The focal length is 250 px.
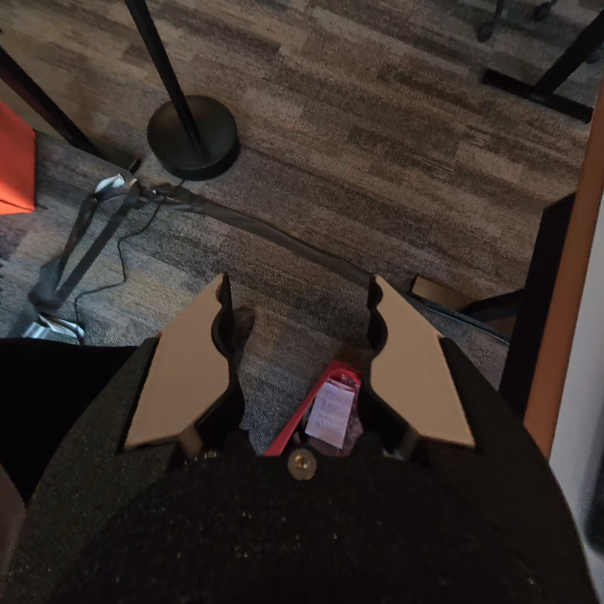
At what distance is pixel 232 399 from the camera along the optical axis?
2.76 inches

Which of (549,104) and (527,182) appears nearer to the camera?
(527,182)

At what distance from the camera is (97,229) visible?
103.9cm

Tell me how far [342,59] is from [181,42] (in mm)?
805

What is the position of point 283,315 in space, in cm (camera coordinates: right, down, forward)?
(-7.1, 5.5, 100.2)

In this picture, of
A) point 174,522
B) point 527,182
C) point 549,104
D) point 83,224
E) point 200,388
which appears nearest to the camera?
point 174,522

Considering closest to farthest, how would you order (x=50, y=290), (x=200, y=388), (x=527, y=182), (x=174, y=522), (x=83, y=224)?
(x=174, y=522)
(x=200, y=388)
(x=50, y=290)
(x=83, y=224)
(x=527, y=182)

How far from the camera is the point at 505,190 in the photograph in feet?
3.852

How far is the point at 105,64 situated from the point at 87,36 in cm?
19.9

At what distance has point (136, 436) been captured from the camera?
6.0 cm

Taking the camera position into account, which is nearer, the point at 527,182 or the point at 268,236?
the point at 268,236

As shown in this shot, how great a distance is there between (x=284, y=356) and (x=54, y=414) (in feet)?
2.571

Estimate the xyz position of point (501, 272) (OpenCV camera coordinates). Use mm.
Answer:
(855, -124, 1084)

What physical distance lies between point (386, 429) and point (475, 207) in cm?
139.9

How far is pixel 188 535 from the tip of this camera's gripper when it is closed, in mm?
124

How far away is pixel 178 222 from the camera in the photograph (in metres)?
1.062

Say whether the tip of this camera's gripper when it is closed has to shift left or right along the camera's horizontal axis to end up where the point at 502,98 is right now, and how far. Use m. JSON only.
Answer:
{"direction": "right", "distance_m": 1.018}

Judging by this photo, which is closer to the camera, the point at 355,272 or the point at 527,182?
the point at 355,272

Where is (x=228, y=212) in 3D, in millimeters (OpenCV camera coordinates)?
(-315, -381, 1082)

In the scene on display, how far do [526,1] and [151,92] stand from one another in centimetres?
212.1

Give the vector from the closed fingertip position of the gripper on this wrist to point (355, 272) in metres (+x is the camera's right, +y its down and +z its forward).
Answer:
(0.224, -0.109, 0.900)

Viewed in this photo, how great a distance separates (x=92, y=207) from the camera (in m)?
1.051

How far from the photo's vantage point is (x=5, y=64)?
2.573 ft

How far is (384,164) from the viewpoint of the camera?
3.842 ft

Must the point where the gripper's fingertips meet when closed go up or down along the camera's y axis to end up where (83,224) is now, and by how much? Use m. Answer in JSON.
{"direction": "up", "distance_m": 0.304}

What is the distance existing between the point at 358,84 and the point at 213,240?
1073 mm

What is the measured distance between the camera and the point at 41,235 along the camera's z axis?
3.355ft
